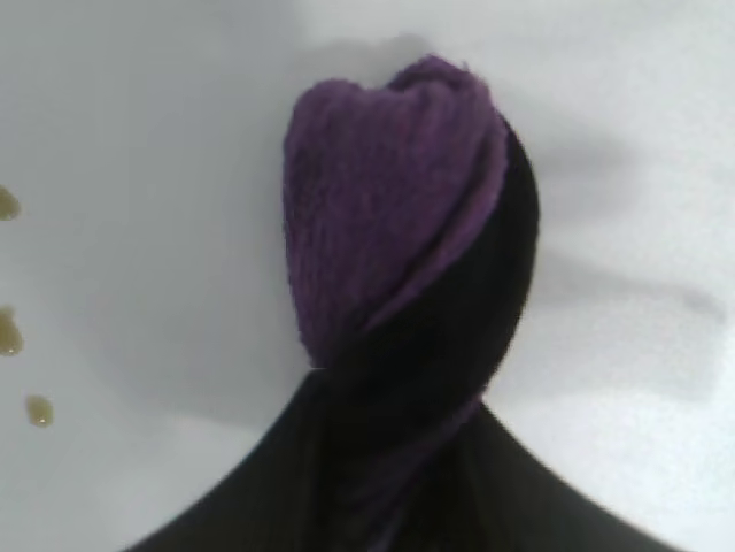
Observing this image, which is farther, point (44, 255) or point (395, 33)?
point (44, 255)

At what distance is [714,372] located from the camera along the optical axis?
12.9 cm

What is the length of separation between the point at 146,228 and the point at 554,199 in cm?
9.2

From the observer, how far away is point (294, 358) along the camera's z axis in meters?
0.142

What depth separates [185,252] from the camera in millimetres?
139

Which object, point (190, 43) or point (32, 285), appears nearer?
point (190, 43)

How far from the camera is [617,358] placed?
0.131 m

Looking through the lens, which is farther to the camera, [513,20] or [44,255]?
[44,255]

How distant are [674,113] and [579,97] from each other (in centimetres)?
1.9

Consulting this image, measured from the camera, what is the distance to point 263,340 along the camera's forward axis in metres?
0.142

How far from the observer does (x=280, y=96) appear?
0.415 ft

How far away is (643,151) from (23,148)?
13.7 cm

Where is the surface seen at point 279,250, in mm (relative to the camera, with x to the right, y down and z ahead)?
(-21, -3, 136)

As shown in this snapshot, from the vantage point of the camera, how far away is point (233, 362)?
145 millimetres

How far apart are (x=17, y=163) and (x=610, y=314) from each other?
0.458 feet

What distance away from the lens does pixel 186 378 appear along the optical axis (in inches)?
5.83

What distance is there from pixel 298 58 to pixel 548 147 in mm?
56

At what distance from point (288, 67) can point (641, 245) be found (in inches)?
3.28

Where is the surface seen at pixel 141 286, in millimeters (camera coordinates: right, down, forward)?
(-55, 6, 143)

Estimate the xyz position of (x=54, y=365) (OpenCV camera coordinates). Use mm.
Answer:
(-82, 27, 153)

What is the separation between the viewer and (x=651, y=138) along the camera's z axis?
0.119 metres
